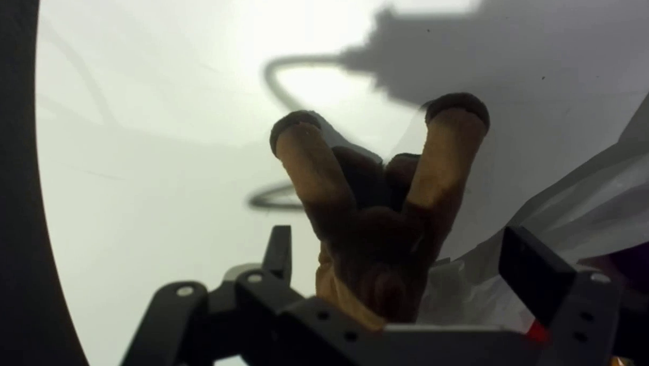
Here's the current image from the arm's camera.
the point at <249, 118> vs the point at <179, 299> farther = The point at <249, 118>
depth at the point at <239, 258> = 27.1 centimeters
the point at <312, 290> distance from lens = 27.1 centimeters
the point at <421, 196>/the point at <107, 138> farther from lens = The point at <107, 138>
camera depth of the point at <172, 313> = 9.8 centimeters
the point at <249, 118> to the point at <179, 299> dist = 15.4 centimeters
